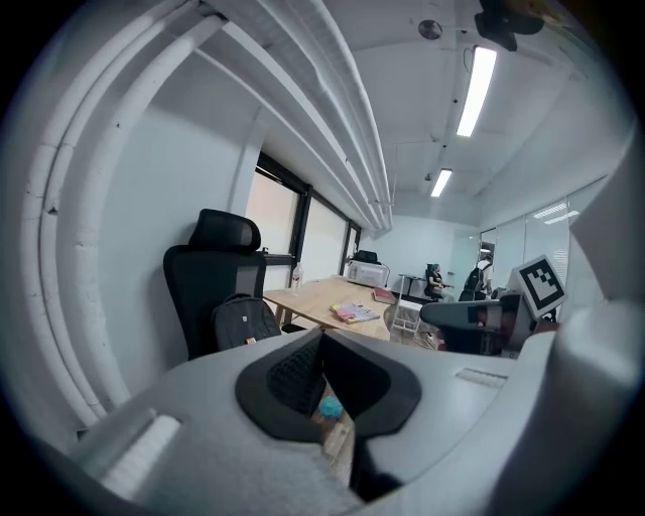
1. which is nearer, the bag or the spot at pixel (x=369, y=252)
The bag
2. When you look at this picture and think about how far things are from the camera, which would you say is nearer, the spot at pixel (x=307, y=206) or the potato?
This photo doesn't show any potato.
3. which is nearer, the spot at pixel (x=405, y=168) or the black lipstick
I don't see a black lipstick.
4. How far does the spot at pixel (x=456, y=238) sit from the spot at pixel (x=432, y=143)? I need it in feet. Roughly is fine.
10 ft
